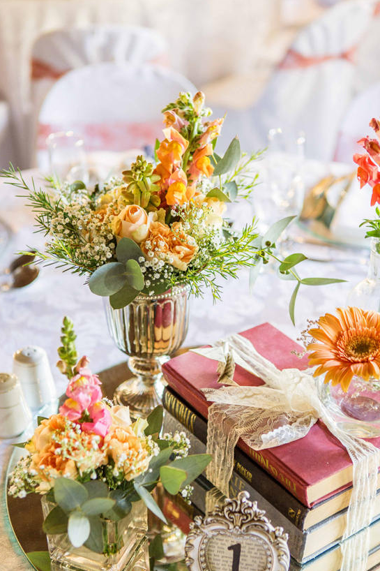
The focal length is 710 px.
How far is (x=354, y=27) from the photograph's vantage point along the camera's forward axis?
9.69 ft

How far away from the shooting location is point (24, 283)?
4.85 ft

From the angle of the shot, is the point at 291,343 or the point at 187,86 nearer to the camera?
the point at 291,343

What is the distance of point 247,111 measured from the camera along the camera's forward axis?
125 inches

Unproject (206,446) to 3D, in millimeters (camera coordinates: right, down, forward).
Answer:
(21, 213, 938)

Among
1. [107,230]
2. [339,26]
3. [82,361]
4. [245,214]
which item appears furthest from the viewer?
[339,26]

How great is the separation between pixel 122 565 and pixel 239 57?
11.6 feet

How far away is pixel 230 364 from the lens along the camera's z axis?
0.96 m

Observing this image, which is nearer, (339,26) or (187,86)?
(187,86)

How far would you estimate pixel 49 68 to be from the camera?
278cm

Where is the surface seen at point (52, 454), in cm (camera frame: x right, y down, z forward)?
(-15, 18, 76)

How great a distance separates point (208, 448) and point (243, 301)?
574 mm

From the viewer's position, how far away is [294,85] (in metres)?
3.03

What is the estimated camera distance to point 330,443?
838mm

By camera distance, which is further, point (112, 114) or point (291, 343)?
point (112, 114)

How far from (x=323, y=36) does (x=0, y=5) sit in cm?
144

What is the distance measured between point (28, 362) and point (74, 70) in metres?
1.50

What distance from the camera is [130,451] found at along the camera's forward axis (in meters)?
0.76

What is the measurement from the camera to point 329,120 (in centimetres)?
340

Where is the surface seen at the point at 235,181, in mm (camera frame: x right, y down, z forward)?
(69, -158, 1085)

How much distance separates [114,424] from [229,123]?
2.66 metres

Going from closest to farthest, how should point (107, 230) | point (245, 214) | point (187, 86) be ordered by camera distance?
point (107, 230) → point (245, 214) → point (187, 86)

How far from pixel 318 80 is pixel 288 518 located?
2571 mm
